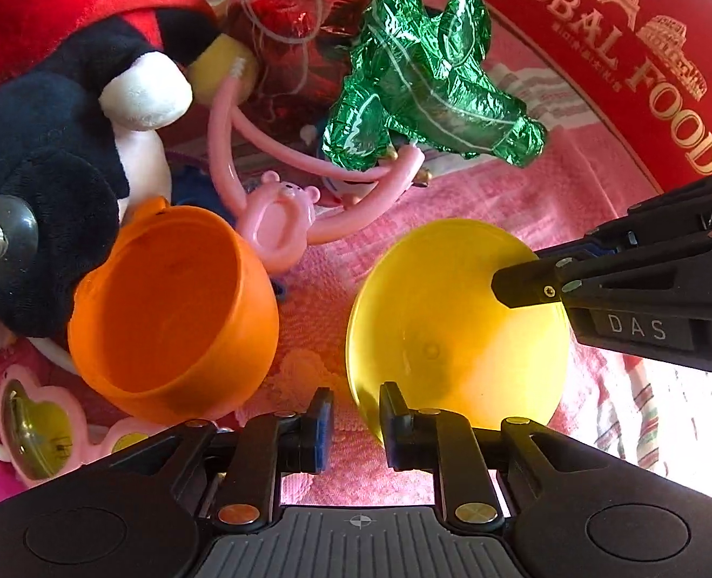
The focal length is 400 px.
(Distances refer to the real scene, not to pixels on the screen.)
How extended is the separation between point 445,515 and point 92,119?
15.8cm

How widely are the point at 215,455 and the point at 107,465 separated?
2.6cm

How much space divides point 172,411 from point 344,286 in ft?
0.382

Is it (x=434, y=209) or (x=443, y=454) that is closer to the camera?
(x=443, y=454)

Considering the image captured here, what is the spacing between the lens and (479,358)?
5.94 inches

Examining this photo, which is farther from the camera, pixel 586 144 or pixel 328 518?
pixel 586 144

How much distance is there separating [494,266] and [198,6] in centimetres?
18.5

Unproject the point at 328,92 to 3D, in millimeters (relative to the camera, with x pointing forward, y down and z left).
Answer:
(166, -88, 12)

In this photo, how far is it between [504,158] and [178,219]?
0.646ft

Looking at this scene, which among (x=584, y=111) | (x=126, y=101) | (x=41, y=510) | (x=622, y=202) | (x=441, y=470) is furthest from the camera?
(x=584, y=111)

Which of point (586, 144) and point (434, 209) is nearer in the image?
point (434, 209)

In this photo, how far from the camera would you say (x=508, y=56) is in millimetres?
340

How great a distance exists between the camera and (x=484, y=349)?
151 mm

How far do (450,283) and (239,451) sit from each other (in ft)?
0.327

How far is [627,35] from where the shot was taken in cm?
25.7

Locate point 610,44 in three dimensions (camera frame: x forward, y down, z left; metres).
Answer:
(0.278, -0.238, -0.243)

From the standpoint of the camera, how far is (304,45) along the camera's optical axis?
0.144 metres

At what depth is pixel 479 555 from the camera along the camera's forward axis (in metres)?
0.047

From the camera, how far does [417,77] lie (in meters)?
0.151

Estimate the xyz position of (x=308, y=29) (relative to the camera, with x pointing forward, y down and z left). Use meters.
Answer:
(0.140, -0.106, 0.020)

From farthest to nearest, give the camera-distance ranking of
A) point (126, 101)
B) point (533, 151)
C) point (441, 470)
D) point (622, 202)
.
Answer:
point (622, 202) > point (533, 151) > point (126, 101) > point (441, 470)

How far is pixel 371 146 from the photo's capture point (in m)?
0.144

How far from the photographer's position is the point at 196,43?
157mm
